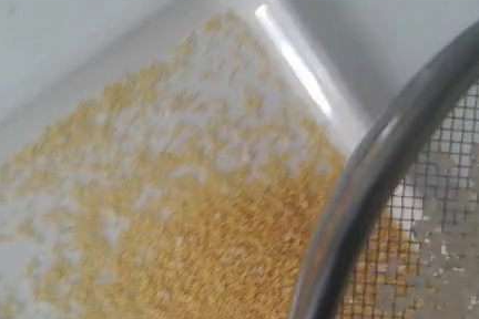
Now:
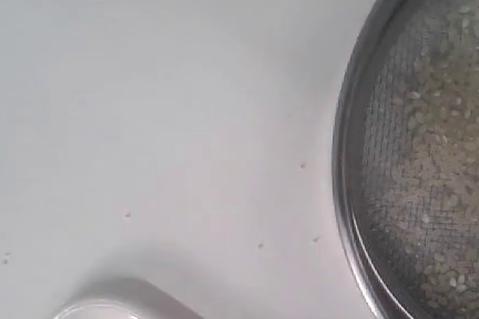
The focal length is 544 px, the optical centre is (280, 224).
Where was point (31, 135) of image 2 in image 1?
out of view
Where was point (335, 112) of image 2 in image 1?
out of view
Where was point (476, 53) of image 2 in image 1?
out of view
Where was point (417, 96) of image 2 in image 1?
out of view
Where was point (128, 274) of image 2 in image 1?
out of view
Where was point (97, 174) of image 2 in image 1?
out of view
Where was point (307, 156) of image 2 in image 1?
out of view
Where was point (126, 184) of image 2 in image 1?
out of view
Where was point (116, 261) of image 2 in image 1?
out of view
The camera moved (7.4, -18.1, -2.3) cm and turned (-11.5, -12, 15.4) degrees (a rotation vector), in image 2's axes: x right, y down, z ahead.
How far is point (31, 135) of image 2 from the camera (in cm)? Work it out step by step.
Same point in image 1: out of view, so can't triangulate
Depth: about 23.8 cm
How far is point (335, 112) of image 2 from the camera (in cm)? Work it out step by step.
Same point in image 1: out of view, so can't triangulate
Depth: about 22.7 cm
